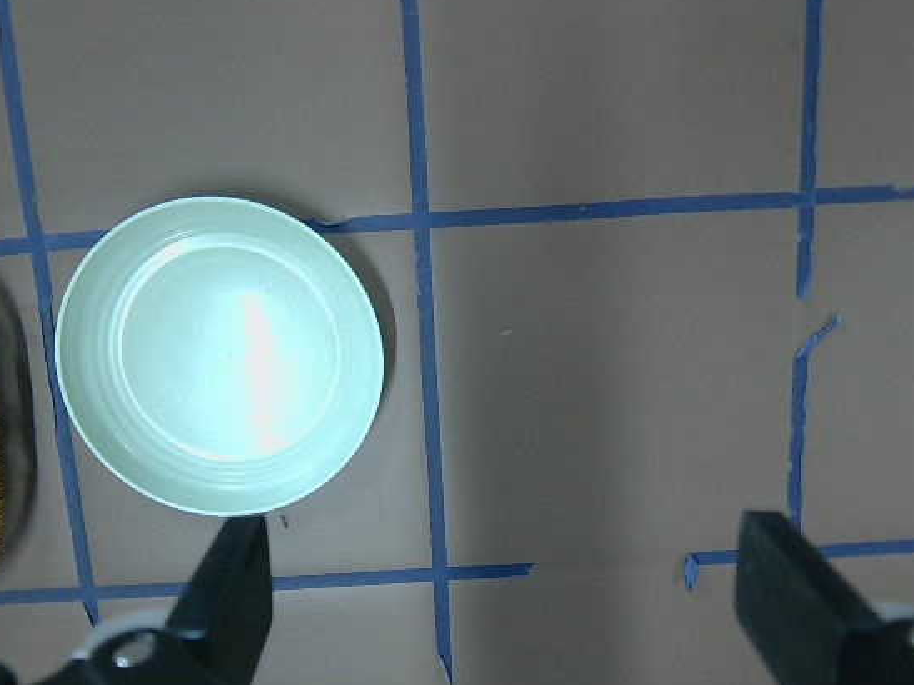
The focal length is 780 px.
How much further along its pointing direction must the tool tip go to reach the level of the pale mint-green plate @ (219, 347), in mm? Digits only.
327
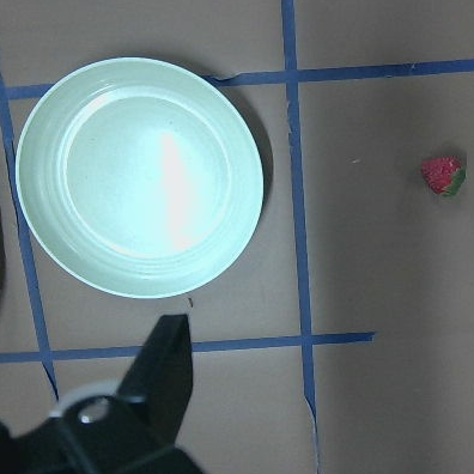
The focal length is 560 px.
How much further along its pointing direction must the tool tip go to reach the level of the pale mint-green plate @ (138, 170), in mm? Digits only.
309
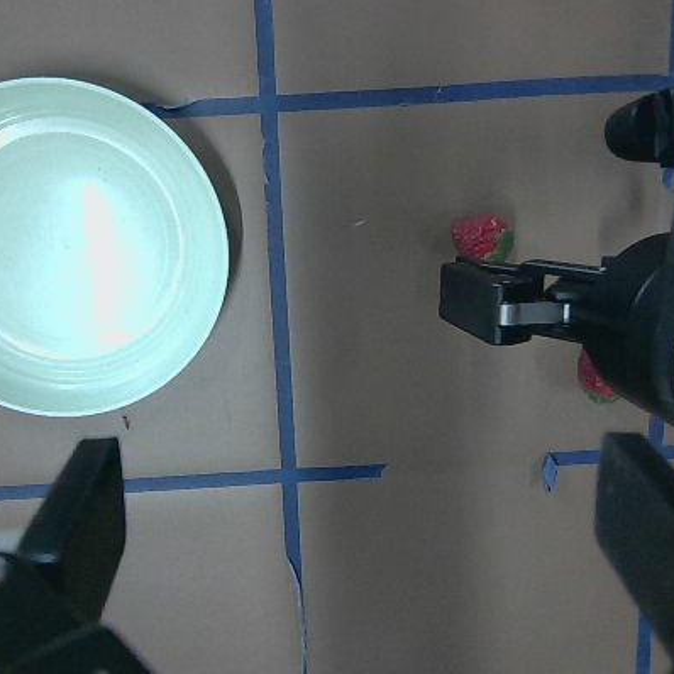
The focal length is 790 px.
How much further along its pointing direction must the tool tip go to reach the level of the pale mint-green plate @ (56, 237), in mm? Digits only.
312
